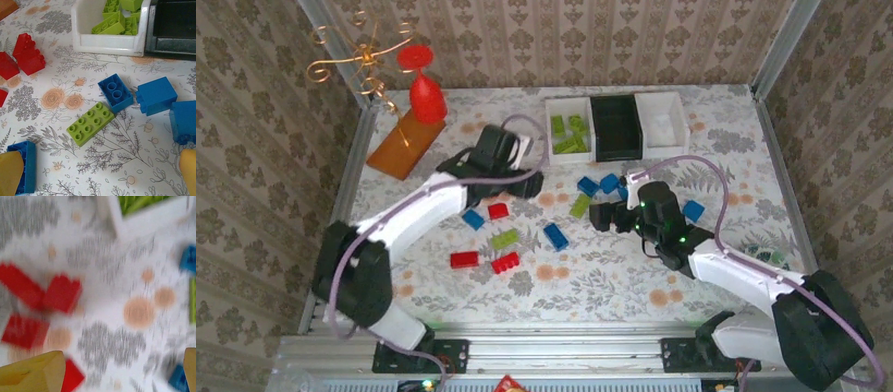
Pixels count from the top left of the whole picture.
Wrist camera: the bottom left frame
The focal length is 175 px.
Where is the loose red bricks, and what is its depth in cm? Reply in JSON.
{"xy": [34, 294], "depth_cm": 19.2}
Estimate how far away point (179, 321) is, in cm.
23.5
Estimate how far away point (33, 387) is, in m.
0.064
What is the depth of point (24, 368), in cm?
7.2
